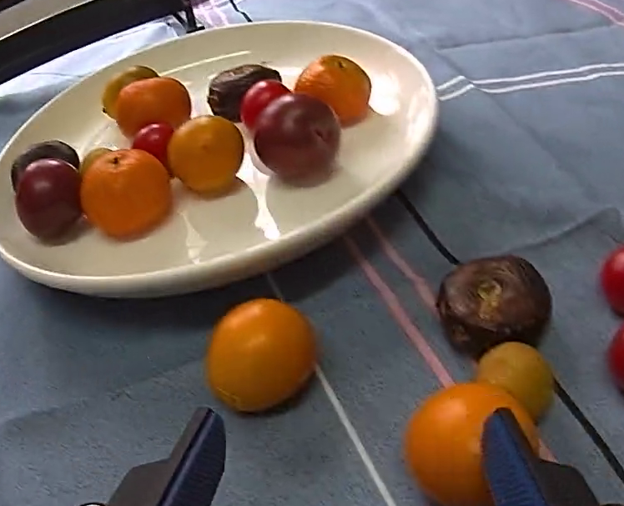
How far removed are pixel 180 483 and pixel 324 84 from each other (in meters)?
0.226

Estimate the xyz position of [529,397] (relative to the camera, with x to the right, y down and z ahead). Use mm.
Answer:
(65, 43, 141)

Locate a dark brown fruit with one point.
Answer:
[492, 301]

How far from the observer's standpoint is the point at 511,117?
28.3 centimetres

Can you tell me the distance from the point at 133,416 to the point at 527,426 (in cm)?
13.4

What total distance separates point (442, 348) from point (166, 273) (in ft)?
0.336

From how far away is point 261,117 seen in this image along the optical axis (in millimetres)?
235

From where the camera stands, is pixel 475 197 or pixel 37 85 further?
pixel 37 85

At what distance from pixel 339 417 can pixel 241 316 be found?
47 mm

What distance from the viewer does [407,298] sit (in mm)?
199

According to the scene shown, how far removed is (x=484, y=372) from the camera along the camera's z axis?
0.149m

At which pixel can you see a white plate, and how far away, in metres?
[226,262], 0.176 metres

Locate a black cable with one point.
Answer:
(592,428)

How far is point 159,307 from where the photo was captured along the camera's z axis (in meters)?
0.211

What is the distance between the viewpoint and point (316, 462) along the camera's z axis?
15.5 centimetres

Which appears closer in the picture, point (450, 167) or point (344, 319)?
point (344, 319)

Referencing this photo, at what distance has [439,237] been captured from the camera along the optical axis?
221 mm

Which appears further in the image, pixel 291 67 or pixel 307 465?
pixel 291 67

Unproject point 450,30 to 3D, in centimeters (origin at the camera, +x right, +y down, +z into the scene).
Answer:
(11.3, -19.0, 39.4)

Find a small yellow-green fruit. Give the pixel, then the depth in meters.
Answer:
[516, 378], 0.142 meters

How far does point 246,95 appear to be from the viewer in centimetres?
27.1
